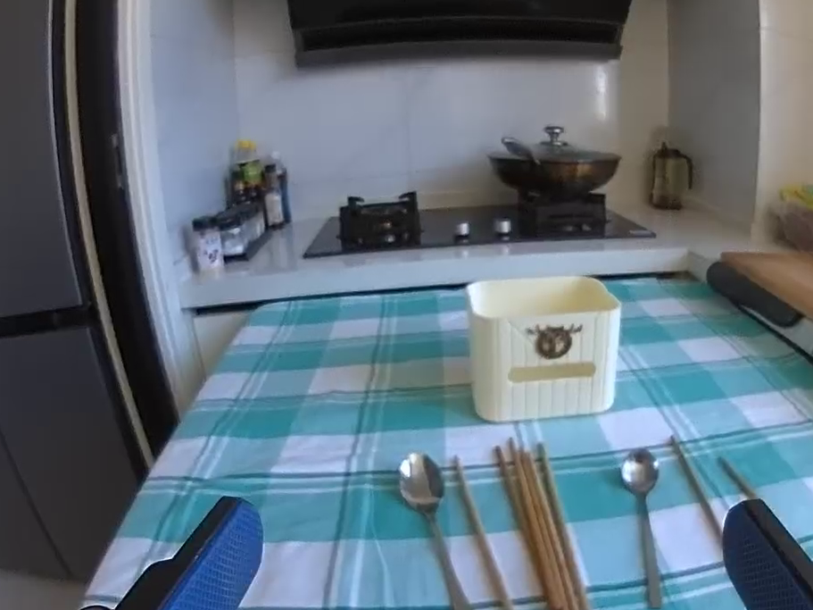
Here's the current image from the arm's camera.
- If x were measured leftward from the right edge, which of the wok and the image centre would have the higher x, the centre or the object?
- the centre
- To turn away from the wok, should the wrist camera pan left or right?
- left
